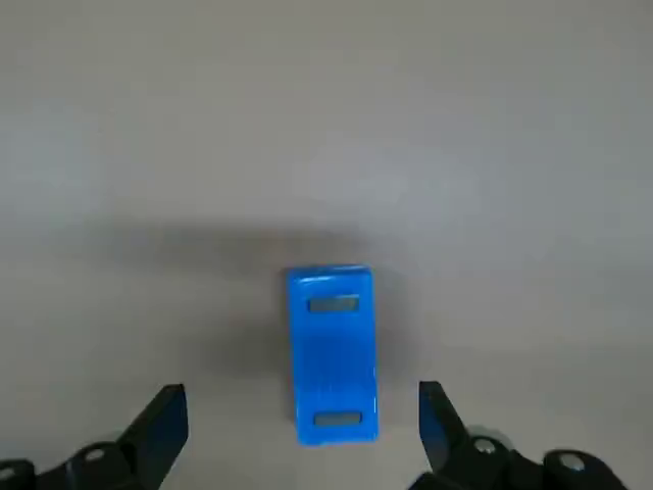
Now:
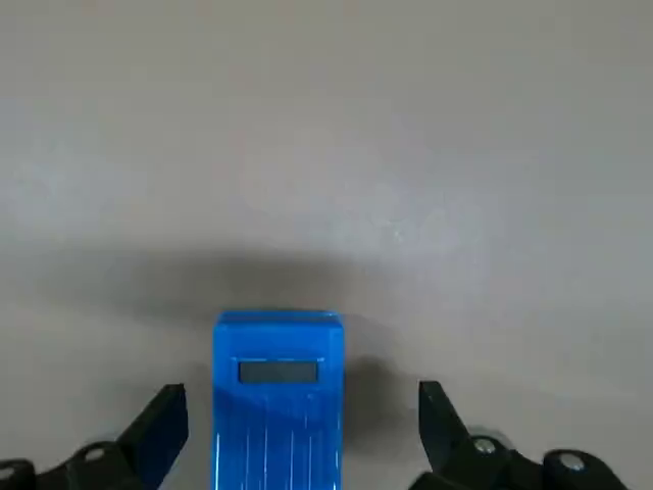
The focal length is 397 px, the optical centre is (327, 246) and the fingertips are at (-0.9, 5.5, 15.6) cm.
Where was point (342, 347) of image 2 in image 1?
[372, 292]
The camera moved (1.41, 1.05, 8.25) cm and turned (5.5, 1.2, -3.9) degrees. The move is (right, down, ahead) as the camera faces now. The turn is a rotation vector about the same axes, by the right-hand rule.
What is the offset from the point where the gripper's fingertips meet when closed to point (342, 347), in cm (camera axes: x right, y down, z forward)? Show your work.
In image 1: (372, 292)
Lens distortion: small
With the camera's turn undone = (372, 292) rotated by (-5.5, -1.2, 3.9) degrees = (360, 334)
Disparity in x = 360 - 342 = 18 px
Pixels from centre = 360 - 327 = 33 px
Depth = (focal length × move right - pixels from centre × move ahead) / disparity = (397 × 1.41 - 33 × 8.25) / 18 = (559.77 - 272.25) / 18 = 287.52 / 18 = 16.0 cm
Right of the camera = (x - centre x) × depth / focal length = (342 - 327) × 16.0 / 397 = 0.6 cm
Down from the camera = (y - centre y) × depth / focal length = (347 - 246) × 16.0 / 397 = 4.1 cm
From the fingertips = (right, down, depth) - fingertips = (0.6, 4.1, 16.0) - (-0.9, 5.5, 15.6) = (1.5, -1.4, 0.4) cm
If I closed now, would that point be between the fingertips? maybe
